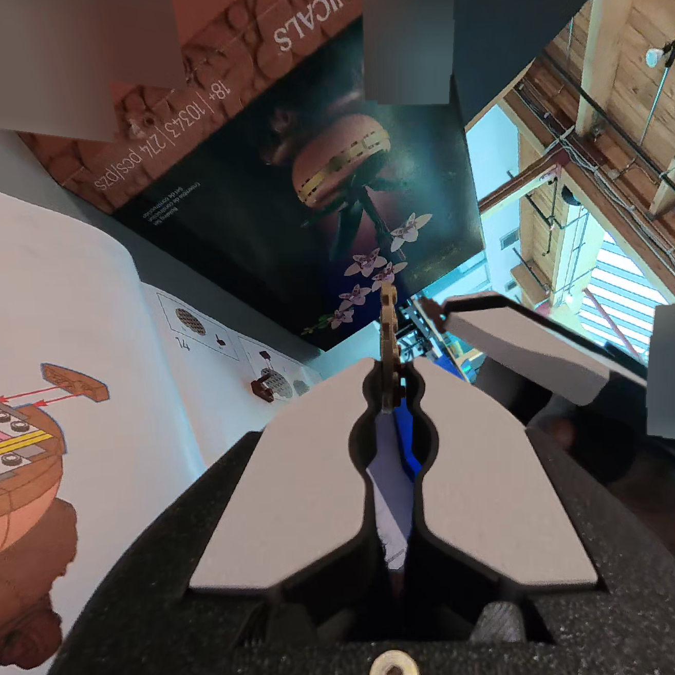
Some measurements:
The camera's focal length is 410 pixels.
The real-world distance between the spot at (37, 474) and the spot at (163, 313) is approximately 11.2 centimeters.
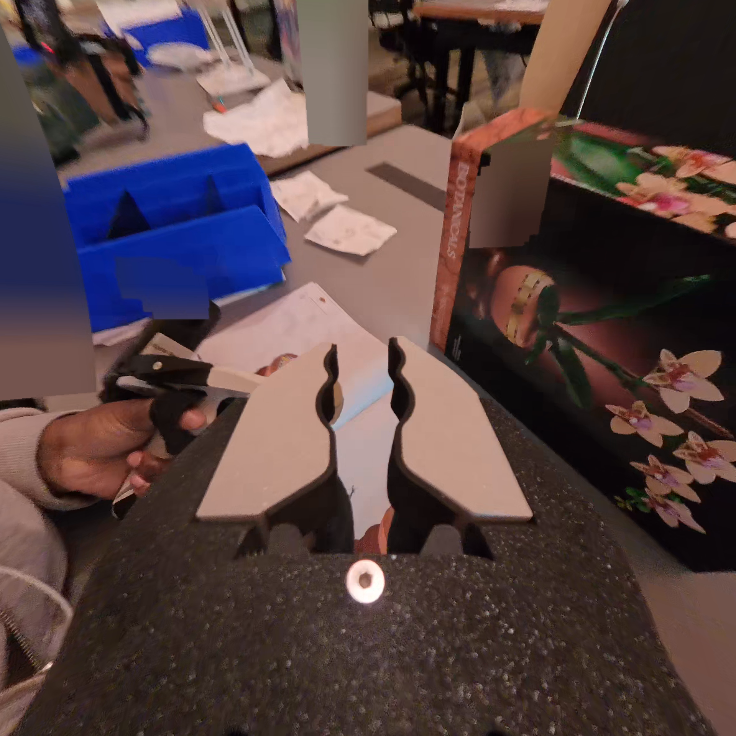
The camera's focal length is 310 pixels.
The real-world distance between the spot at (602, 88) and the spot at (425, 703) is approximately 32.9 centimeters.
